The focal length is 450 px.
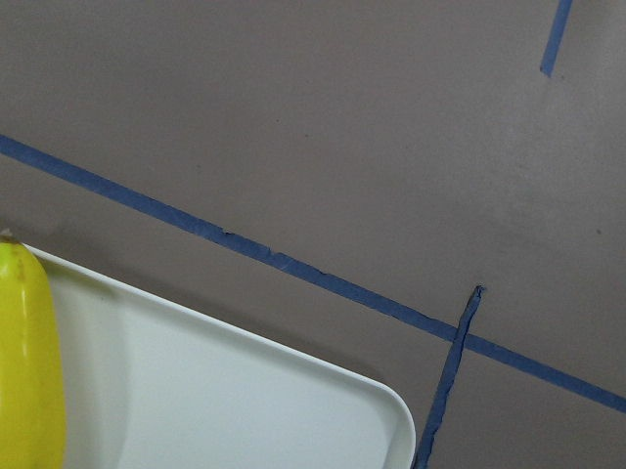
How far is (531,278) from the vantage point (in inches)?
12.27

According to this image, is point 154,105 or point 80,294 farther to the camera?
point 154,105

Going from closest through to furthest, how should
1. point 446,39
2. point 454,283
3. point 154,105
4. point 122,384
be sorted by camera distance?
1. point 122,384
2. point 154,105
3. point 454,283
4. point 446,39

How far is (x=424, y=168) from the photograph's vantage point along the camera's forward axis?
1.000 ft

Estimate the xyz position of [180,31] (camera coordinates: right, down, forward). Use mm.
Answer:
(-83, -128, 282)

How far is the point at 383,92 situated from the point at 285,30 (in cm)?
7.6

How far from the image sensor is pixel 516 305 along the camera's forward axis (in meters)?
0.307

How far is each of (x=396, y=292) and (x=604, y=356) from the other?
0.160 meters

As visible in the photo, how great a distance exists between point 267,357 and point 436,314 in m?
0.112

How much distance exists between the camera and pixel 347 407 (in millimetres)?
273

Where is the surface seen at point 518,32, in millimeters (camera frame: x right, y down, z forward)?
(151, -151, 334)

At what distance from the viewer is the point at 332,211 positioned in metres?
0.288

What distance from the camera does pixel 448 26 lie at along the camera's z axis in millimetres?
322

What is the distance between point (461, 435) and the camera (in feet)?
0.943

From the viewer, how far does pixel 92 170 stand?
0.262 m

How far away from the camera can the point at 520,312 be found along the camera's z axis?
307 mm

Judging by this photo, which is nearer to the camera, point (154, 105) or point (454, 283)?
point (154, 105)

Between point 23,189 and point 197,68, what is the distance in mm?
122

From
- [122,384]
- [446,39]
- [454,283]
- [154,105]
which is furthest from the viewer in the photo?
[446,39]

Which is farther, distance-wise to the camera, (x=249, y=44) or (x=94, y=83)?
(x=249, y=44)

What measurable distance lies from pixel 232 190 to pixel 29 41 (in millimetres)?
144

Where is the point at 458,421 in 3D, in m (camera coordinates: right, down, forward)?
(0.092, 0.117, 0.288)

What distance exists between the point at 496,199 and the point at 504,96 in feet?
0.251
